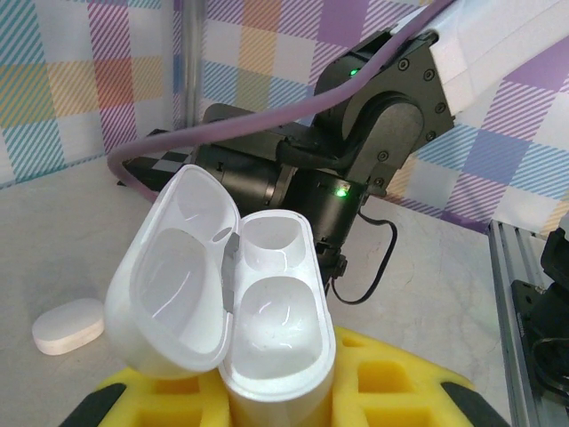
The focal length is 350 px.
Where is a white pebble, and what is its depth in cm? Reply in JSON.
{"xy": [68, 325], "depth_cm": 31.0}
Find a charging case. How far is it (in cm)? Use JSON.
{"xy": [267, 338], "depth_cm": 6.7}
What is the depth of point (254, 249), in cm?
8.9
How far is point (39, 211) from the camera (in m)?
0.489
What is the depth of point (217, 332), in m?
0.061
